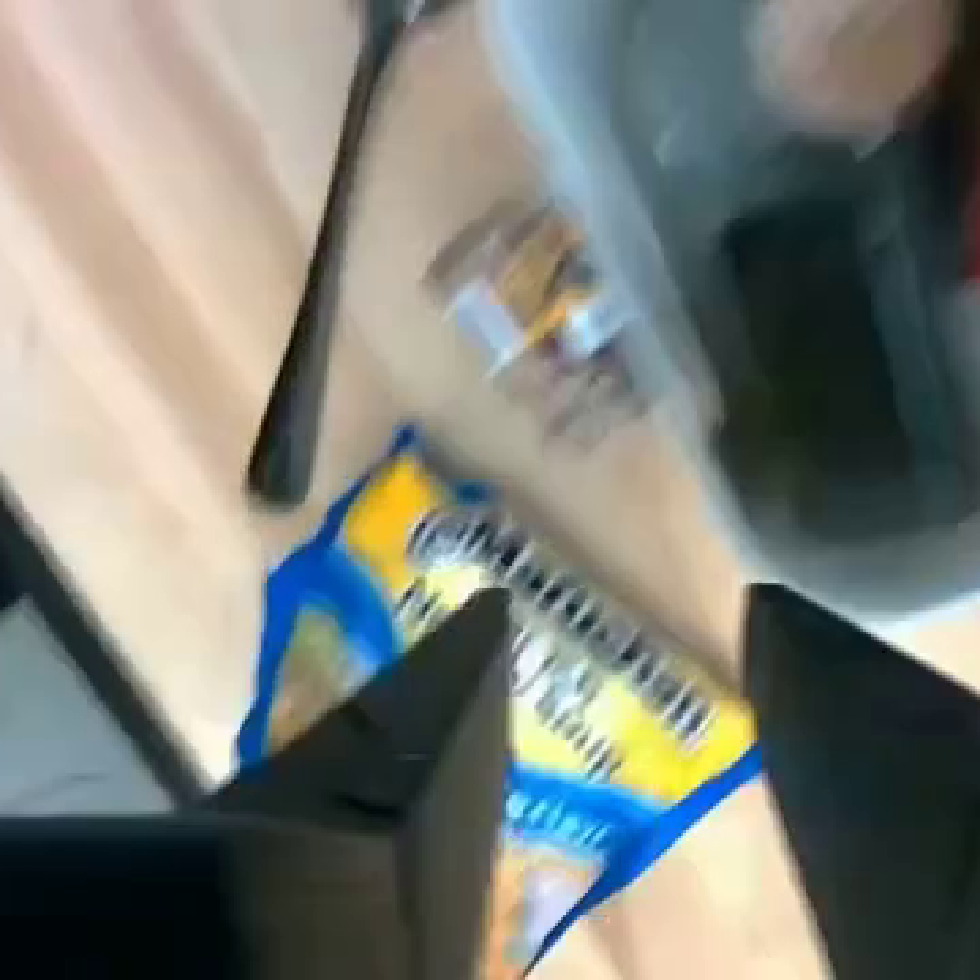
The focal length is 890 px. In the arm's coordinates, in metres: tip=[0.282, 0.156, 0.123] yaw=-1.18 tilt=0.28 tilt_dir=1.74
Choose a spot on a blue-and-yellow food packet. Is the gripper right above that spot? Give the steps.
Blue-and-yellow food packet: pixel (635, 749)
Spot straight below the gripper: (693, 509)
Offset right in the picture ≈ -0.016 m
Offset up in the picture ≈ -0.080 m
Picture right, in the arm's axes = (cos(yaw), sin(yaw)) = (cos(-1.18), sin(-1.18)) = (0.381, -0.925)
Picture up, in the arm's axes = (-sin(yaw), cos(yaw)) = (0.925, 0.381)
Move = offset right × picture right + offset up × picture up = -0.016 × (0.381, -0.925) + (-0.080) × (0.925, 0.381) = (-0.080, -0.016) m
New position = tip + move = (0.282, 0.156) + (-0.080, -0.016) = (0.202, 0.140) m
Length of the move = √((-0.080)² + (-0.016)²) = 0.082 m
Lined up (within 0.02 m)? 0.082 ≥ 0.02, so no
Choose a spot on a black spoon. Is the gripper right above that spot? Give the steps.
Black spoon: pixel (279, 472)
Spot straight below the gripper: (693, 509)
Offset right in the picture ≈ -0.130 m
Offset up in the picture ≈ -0.026 m (as if seen from straight overhead; perspective puts the point's pixel above the landing spot)
Picture right, in the arm's axes = (cos(yaw), sin(yaw)) = (cos(-1.18), sin(-1.18)) = (0.381, -0.925)
Picture up, in the arm's axes = (-sin(yaw), cos(yaw)) = (0.925, 0.381)
Move = offset right × picture right + offset up × picture up = -0.130 × (0.381, -0.925) + (-0.026) × (0.925, 0.381) = (-0.074, 0.110) m
New position = tip + move = (0.282, 0.156) + (-0.074, 0.110) = (0.208, 0.266) m
Length of the move = √((-0.074)² + 0.110²) = 0.133 m
Lined up (within 0.02 m)? 0.133 ≥ 0.02, so no
